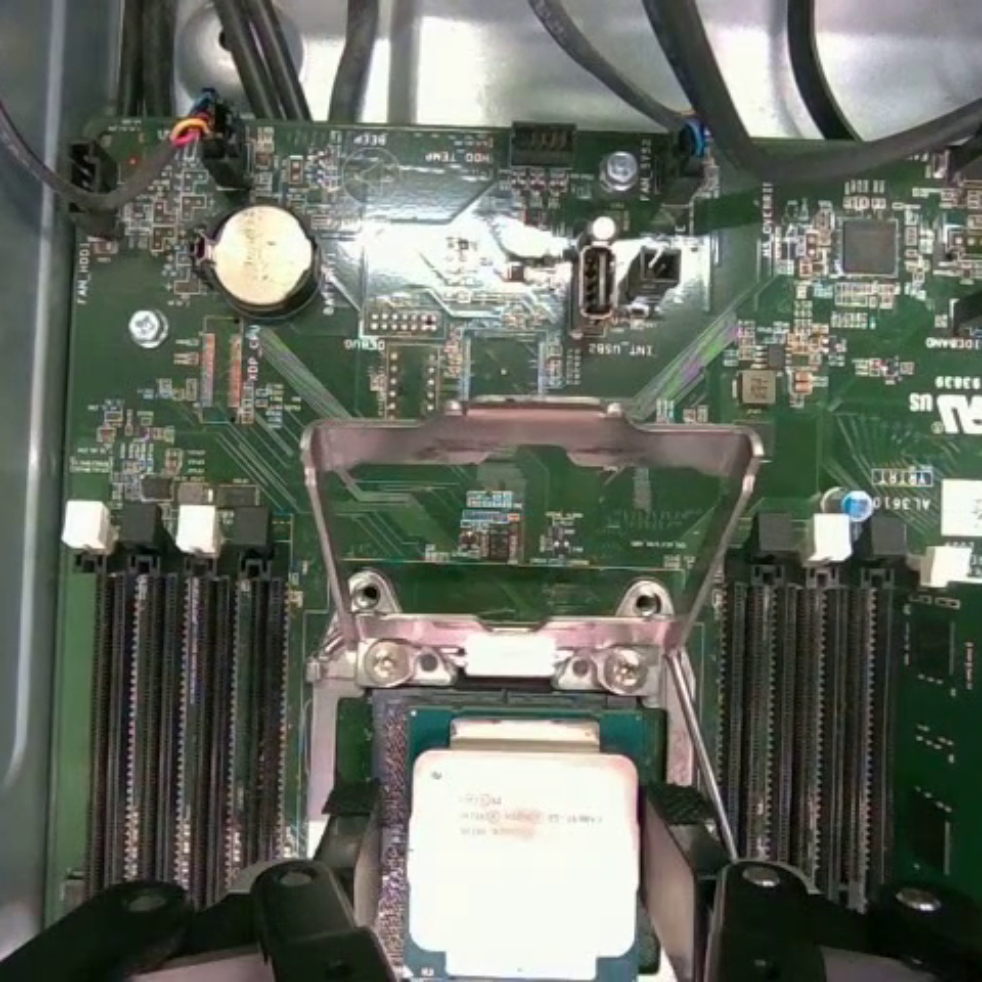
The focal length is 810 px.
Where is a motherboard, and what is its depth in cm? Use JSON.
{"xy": [489, 269], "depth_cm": 16.7}
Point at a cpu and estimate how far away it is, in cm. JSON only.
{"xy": [520, 862], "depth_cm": 14.7}
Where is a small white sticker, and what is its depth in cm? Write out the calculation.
Position in the image: (974, 510)
Opposite edges: (972, 479), (972, 537)
Apparent span = 537 - 479 = 58 px
Real span ≈ 1.2 cm
Depth = focal length × real span / apparent span = 810 × 1.2 / 58 = 16.8 cm
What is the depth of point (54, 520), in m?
0.163
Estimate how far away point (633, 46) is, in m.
0.182
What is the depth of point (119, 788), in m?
0.162
